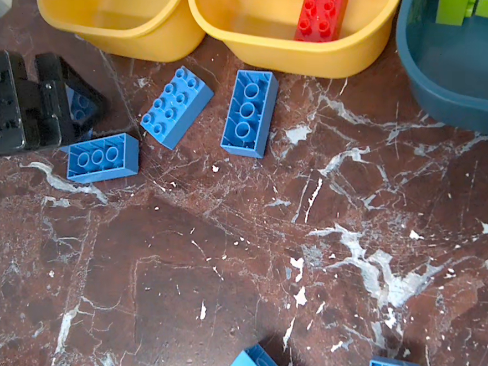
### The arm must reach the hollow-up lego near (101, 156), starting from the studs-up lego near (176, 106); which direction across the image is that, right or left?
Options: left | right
left

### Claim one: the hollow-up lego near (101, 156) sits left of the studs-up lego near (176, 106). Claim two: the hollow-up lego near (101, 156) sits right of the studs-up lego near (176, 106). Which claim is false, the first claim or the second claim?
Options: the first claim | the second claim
the second claim

